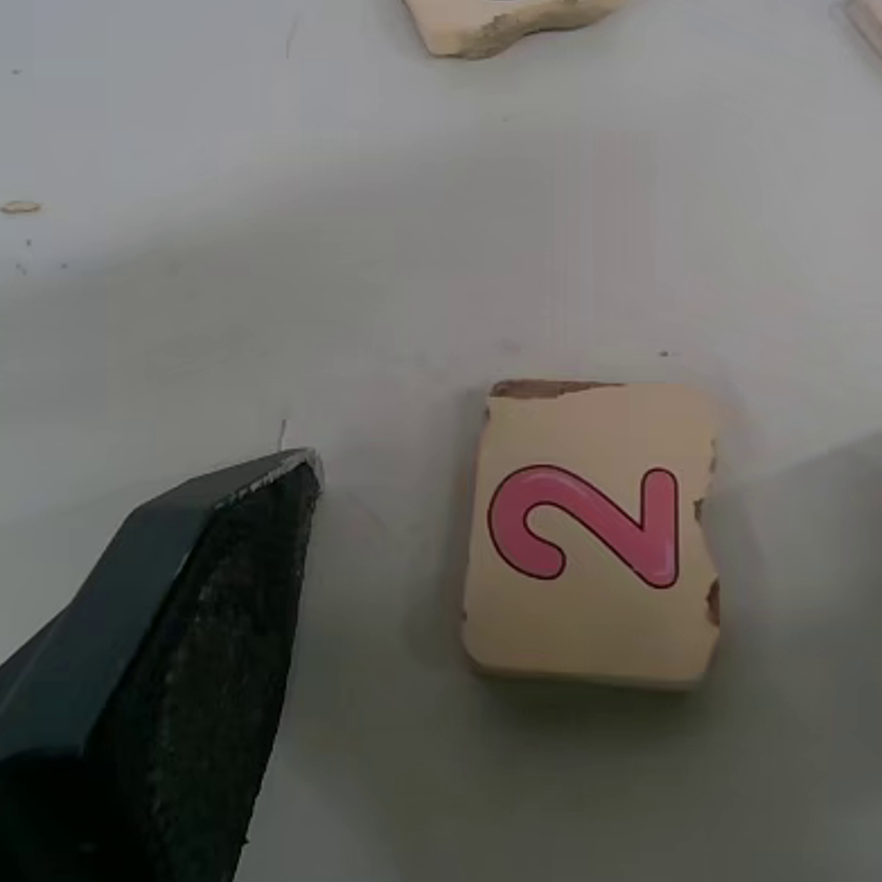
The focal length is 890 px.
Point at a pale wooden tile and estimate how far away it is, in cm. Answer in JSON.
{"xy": [592, 585], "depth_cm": 9.6}
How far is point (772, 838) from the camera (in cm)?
8.7
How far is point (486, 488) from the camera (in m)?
0.102
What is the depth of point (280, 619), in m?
0.091
